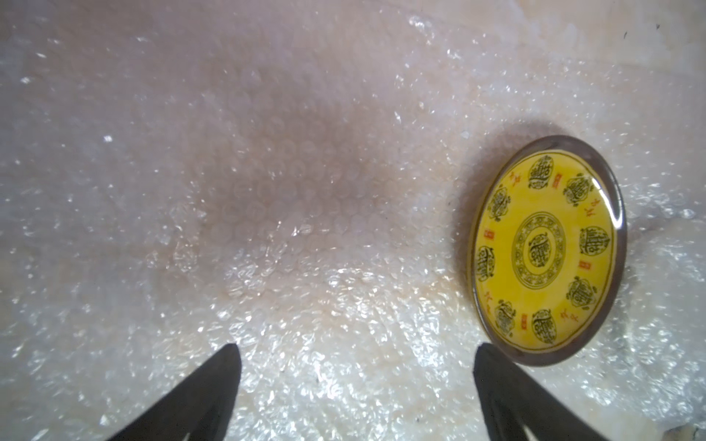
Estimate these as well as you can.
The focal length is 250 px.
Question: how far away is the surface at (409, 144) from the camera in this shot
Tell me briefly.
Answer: The depth of the surface at (409, 144) is 15.4 cm.

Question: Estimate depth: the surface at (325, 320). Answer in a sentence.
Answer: The estimated depth of the surface at (325, 320) from the camera is 14.4 cm.

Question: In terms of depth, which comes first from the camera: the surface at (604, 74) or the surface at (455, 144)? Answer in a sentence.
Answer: In this photo, of the surface at (604, 74) and the surface at (455, 144), the one closer to the camera is the surface at (455, 144).

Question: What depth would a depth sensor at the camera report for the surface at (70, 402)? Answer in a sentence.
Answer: By my estimate, the surface at (70, 402) is 11.1 cm from the camera.

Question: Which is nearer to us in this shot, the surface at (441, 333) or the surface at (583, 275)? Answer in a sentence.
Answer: In the comparison between the surface at (441, 333) and the surface at (583, 275), the closer to the camera is the surface at (441, 333).

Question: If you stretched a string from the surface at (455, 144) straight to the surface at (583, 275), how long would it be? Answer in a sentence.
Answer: The real-world distance between the surface at (455, 144) and the surface at (583, 275) is approximately 15.3 cm.

